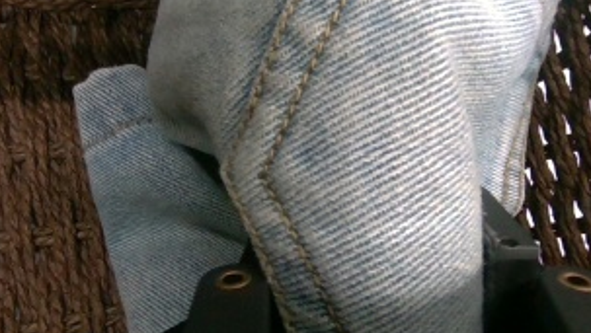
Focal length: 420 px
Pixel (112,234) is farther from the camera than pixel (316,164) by 6 cm.
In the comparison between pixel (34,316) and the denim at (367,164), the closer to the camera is the denim at (367,164).
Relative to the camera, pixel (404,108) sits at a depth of 6 cm.
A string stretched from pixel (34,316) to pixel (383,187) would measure 12 cm.
